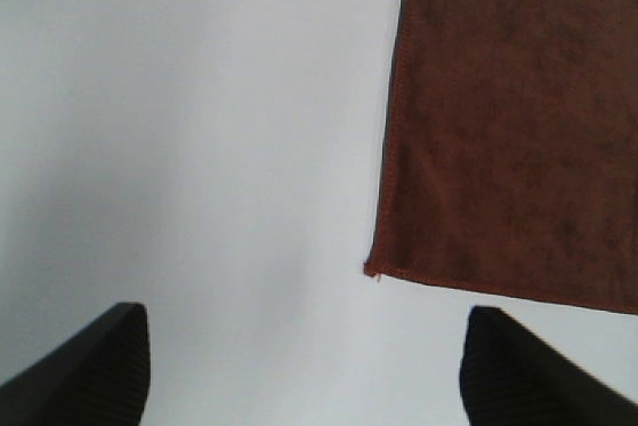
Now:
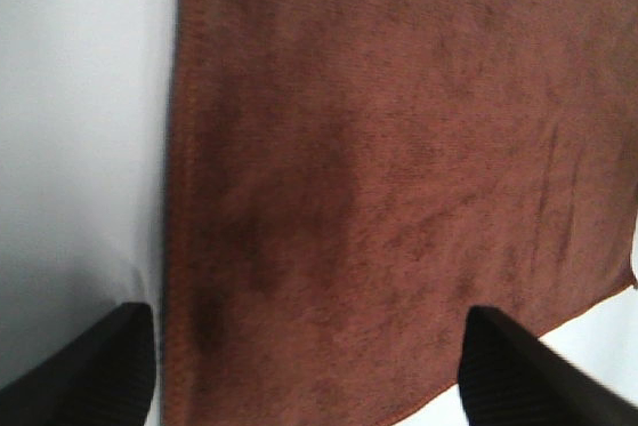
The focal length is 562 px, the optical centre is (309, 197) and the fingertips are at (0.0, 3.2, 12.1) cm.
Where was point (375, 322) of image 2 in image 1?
[498, 213]
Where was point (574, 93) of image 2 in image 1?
out of view
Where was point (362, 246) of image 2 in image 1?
[489, 159]
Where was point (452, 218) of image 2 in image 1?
[554, 173]
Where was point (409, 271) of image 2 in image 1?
[522, 192]
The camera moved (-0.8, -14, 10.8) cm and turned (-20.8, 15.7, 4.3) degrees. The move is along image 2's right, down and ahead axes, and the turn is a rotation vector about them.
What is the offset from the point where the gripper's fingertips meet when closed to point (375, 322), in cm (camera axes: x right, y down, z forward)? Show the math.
Same point in image 1: (498, 213)
Lens distortion: small
Without the rotation = (498, 213) rotated by (20.8, -15.7, -4.3) degrees = (335, -4)
Disparity in y = -4 - 322 = -326 px
Pixels from centre = -4 - 197 = -201 px
Depth = (focal length * move down - pixels from centre * move ahead) / disparity = (562 * (-14) - (-201) * 10.8) / (-326) = (-7868 - (-2170.8)) / (-326) = -5697.2 / (-326) = 17.5 cm
Right of the camera = (x - centre x) * depth / focal length = (375 - 309) * 17.5 / 562 = 2.1 cm
Down from the camera = (y - centre y) * depth / focal length = (322 - 197) * 17.5 / 562 = 3.9 cm
From the fingertips = (right, down, depth) - fingertips = (2.1, 3.9, 17.5) - (0.0, 3.2, 12.1) = (2.1, 0.7, 5.4) cm
Is that point where the fingertips would close? no
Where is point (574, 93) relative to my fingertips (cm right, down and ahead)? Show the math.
Same point in image 1: out of view, so can't triangulate
Estimated depth ≈ 24.4 cm
Right of the camera = (x - centre x) * depth / focal length = (574 - 309) * 24.4 / 562 = 11.5 cm
Down from the camera = (y - centre y) * depth / focal length = (93 - 197) * 24.4 / 562 = -4.5 cm
From the fingertips = (right, down, depth) - fingertips = (11.5, -4.5, 24.4) - (0.0, 3.2, 12.1) = (11.5, -7.7, 12.3) cm
Is that point where the fingertips would close? no
